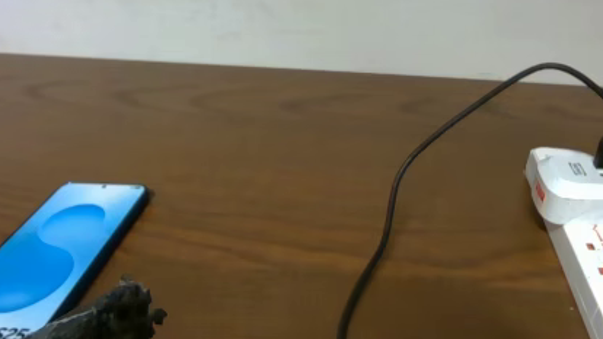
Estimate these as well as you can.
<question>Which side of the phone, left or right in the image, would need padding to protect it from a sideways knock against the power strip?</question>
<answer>right</answer>
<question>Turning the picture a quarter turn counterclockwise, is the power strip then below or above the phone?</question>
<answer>above</answer>
